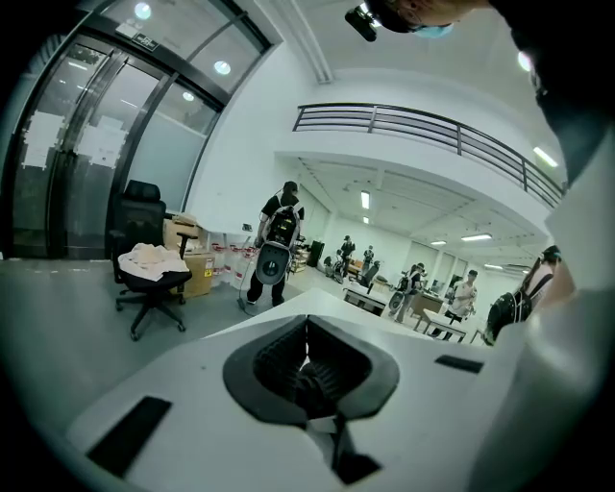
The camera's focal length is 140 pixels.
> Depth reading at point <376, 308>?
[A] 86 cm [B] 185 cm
[B] 185 cm
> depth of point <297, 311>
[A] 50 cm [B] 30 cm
[A] 50 cm
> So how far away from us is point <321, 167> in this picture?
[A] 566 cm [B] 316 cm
[B] 316 cm
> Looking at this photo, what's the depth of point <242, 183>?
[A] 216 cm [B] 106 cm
[A] 216 cm
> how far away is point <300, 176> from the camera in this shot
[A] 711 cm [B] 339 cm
[B] 339 cm
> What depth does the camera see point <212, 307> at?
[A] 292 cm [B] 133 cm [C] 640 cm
[B] 133 cm
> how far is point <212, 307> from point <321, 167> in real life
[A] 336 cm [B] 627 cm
[A] 336 cm
